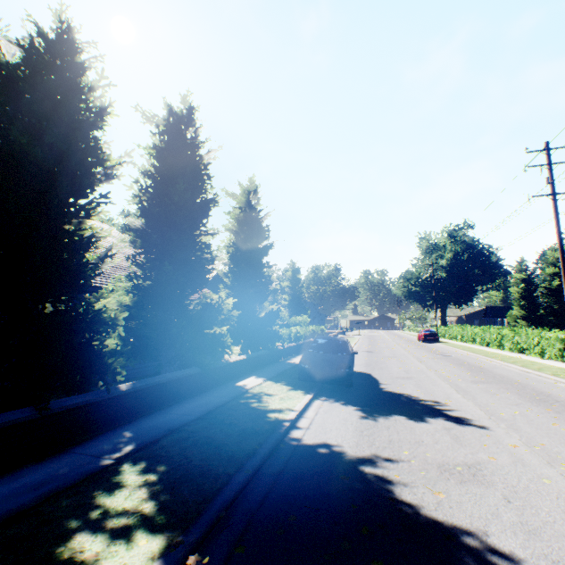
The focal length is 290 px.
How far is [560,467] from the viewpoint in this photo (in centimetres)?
447

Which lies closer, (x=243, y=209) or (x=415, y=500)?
(x=415, y=500)

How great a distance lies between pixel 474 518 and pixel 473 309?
91.6 m

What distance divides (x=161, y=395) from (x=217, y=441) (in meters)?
2.89

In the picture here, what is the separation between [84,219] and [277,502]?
6.94 meters

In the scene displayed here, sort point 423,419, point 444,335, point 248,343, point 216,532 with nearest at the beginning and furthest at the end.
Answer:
point 216,532 < point 423,419 < point 248,343 < point 444,335

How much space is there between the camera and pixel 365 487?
3907 mm

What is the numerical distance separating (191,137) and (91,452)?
35.5 feet

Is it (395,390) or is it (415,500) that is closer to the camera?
(415,500)

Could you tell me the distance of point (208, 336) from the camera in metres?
9.52

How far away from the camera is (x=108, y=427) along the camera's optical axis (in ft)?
18.9

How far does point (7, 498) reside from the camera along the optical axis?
3.46 meters

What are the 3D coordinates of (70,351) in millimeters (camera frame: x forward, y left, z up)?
(5754, 4273, -1391)

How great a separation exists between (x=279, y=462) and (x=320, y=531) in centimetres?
162

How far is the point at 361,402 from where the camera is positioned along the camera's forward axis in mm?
8115

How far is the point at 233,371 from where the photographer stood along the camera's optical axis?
36.6ft

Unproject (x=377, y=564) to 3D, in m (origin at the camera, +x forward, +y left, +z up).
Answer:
(2.65, -0.88, -2.62)

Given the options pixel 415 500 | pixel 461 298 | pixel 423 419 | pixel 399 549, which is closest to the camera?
pixel 399 549

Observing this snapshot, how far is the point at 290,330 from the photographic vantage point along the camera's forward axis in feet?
70.7

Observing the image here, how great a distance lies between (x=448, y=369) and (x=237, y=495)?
13.6m

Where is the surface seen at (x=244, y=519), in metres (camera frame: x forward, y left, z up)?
(3.27, 0.44, -2.72)

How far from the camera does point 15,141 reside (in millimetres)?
5690

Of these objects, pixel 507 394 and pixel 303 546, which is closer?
pixel 303 546
